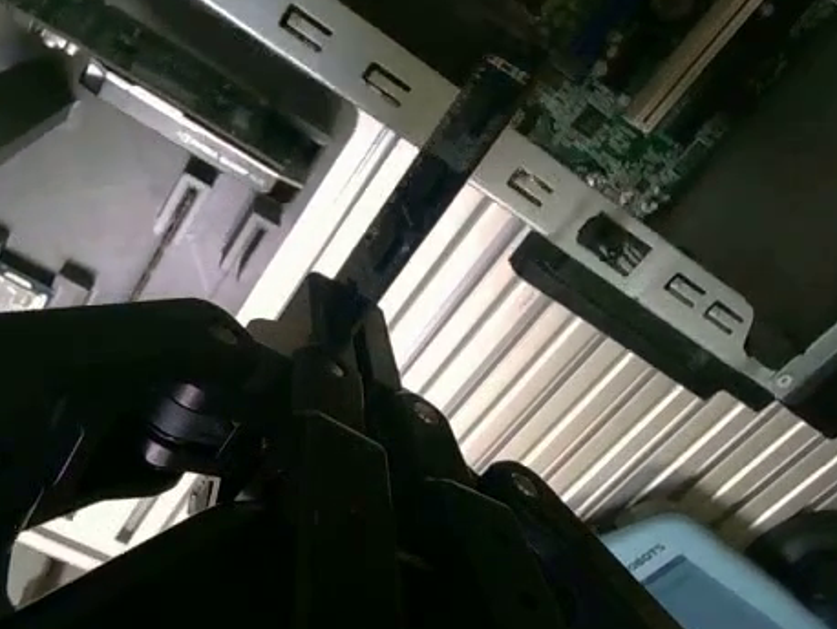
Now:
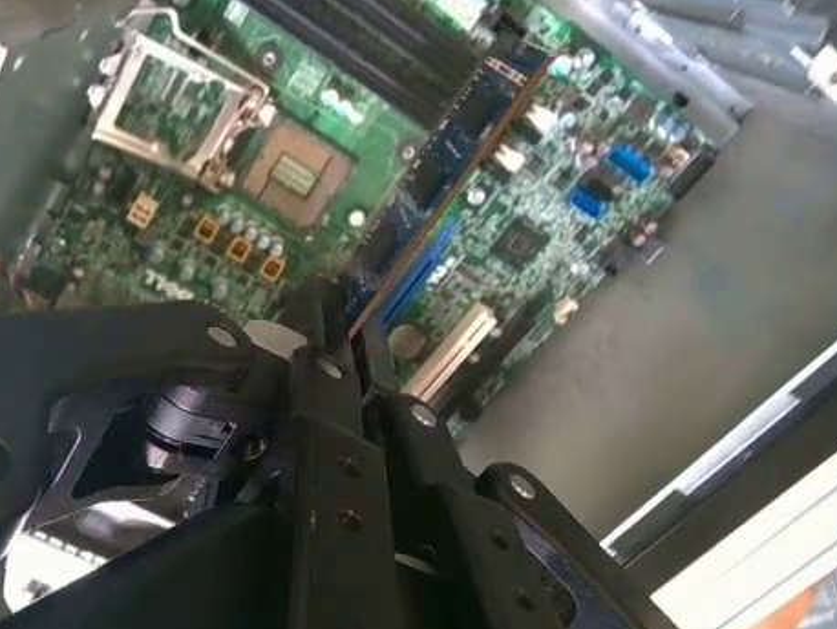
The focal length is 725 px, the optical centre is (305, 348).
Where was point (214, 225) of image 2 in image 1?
out of view
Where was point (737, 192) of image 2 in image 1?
out of view
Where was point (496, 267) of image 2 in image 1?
out of view
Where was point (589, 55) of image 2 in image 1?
out of view
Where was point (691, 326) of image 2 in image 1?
out of view
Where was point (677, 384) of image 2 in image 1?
out of view
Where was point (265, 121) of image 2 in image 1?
out of view
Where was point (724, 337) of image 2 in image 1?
out of view
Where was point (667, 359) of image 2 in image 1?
out of view
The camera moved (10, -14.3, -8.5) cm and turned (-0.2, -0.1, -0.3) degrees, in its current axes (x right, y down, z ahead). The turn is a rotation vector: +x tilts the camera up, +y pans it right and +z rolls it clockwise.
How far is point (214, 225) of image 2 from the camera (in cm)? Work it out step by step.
In image 1: out of view, so can't triangulate
Depth by eye: about 34.5 cm
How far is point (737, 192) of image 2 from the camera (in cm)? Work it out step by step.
In image 1: out of view, so can't triangulate
Depth by eye: about 31.0 cm
